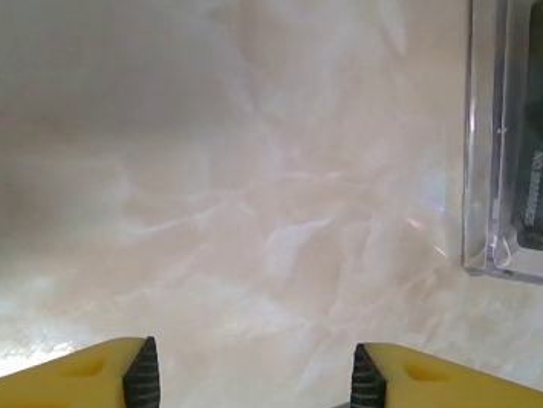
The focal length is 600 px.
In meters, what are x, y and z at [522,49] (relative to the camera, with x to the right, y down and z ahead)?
(0.078, -0.048, 0.186)

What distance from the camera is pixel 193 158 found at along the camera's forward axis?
0.126 metres

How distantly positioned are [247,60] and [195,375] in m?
0.074

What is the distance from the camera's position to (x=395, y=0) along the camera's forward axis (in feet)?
0.500

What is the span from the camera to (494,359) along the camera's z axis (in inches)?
9.79

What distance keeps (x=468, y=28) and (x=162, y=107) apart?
0.105 meters

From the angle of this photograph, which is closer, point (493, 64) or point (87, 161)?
point (87, 161)

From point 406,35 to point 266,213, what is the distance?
62mm

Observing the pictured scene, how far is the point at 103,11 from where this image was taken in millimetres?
104

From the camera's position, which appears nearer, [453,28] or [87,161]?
[87,161]

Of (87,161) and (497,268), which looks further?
(497,268)

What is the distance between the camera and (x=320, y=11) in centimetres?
13.7

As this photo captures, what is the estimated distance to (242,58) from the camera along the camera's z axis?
0.417 ft

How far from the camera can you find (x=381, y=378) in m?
0.079

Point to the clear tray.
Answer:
(491, 130)

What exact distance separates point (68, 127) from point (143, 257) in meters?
0.033

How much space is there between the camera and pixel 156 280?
0.425ft

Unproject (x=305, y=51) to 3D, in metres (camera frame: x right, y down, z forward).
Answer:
(0.008, -0.036, 0.138)
